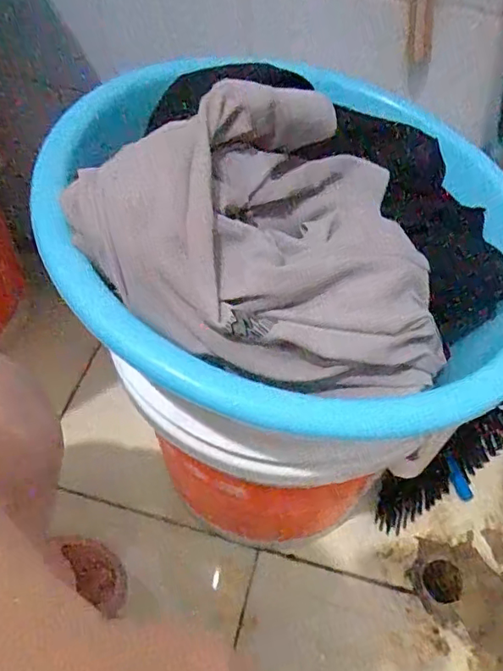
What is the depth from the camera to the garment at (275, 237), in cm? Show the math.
Opposite edges: (73, 242), (412, 242)
True size across the view ≈ 18.2 cm
Apparent size = 412 − 73 = 339 px
Focal length ≈ 540 px
Distance from the camera = focal length × true size ÷ apparent size = 540 × 18.2 ÷ 339 = 29.0 cm
